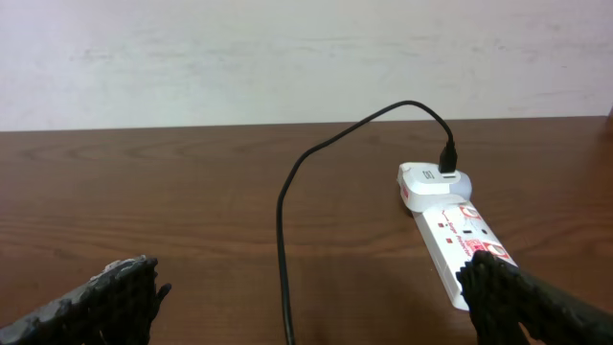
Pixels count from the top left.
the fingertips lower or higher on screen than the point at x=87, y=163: lower
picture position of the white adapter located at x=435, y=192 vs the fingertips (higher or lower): higher
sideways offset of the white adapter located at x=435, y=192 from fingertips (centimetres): right by 13.6
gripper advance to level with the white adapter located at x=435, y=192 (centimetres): 21.5
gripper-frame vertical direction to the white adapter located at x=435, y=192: down
